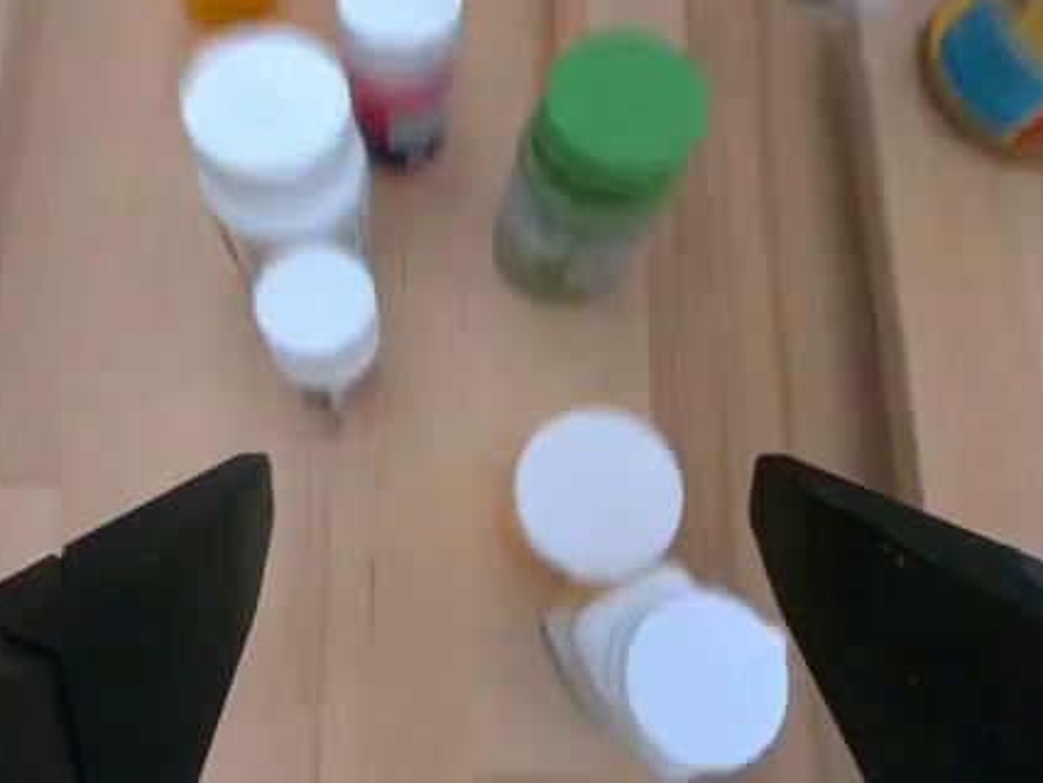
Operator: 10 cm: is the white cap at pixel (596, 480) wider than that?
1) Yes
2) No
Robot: 2
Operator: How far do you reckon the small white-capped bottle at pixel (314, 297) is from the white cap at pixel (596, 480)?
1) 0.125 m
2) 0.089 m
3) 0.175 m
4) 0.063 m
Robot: 2
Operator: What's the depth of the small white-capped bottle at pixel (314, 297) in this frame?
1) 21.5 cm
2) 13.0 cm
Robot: 1
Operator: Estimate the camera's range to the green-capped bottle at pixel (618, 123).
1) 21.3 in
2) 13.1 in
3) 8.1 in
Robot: 3
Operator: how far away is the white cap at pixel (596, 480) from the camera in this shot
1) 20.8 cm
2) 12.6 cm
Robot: 1
